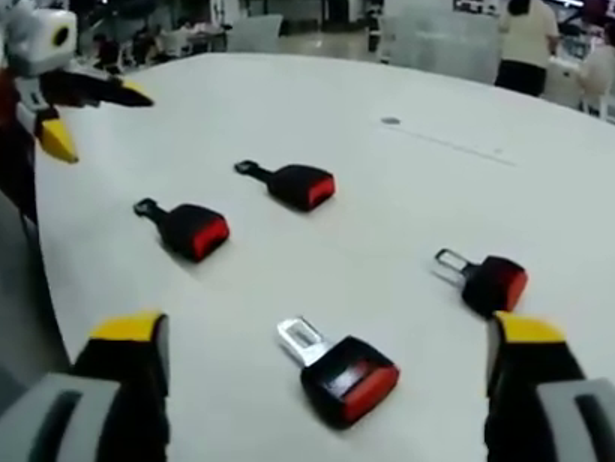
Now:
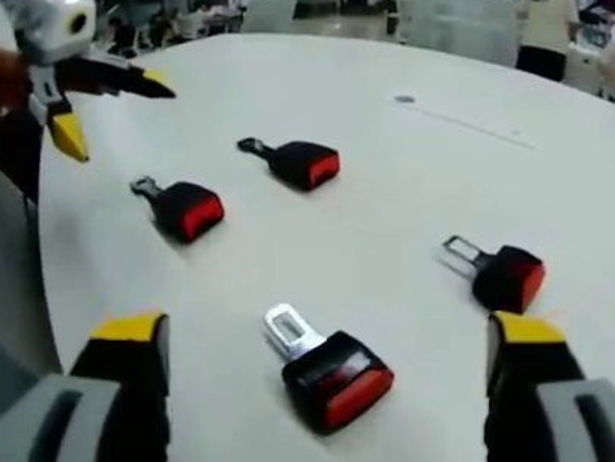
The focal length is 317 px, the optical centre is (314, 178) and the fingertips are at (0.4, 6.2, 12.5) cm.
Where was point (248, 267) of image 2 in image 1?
[256, 284]
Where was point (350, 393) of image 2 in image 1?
[363, 389]
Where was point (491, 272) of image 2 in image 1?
[477, 280]
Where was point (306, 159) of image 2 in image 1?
[304, 182]
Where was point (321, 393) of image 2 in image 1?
[336, 391]
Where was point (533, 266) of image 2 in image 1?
[515, 273]
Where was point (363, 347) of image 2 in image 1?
[371, 348]
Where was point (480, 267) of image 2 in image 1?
[468, 276]
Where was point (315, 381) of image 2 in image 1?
[330, 381]
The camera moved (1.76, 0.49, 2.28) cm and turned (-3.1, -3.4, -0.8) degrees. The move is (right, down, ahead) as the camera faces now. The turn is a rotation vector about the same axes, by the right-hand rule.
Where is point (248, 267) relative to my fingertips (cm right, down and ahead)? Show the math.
In image 1: (256, 284)
Lens distortion: small
With the camera's turn undone = (256, 284) rotated by (3.1, 3.4, 0.8) degrees = (275, 264)
Shift in x = 275 - 248 = 27 px
Pixels from centre = 275 - 314 = -39 px
Depth = (focal length * move right - pixels from centre * move ahead) / shift = (317 * 1.76 - (-39) * 2.28) / 27 = (557.92 - (-88.92)) / 27 = 646.84 / 27 = 24.0 cm
Right of the camera ~ -5.3 cm
Down from the camera ~ 7.1 cm
Offset = (right, down, depth) - fingertips = (-5.3, 7.1, 24.0) - (0.4, 6.2, 12.5) = (-5.7, 0.9, 11.5) cm
Between the fingers? no
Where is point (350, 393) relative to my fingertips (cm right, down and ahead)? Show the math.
In image 1: (363, 389)
Lens distortion: too large to triangulate
Depth by eye ~ 13.3 cm
Right of the camera ~ 1.8 cm
Down from the camera ~ 10.9 cm
Offset = (right, down, depth) - fingertips = (1.8, 10.9, 13.3) - (0.4, 6.2, 12.5) = (1.4, 4.7, 0.8) cm
Between the fingers? no
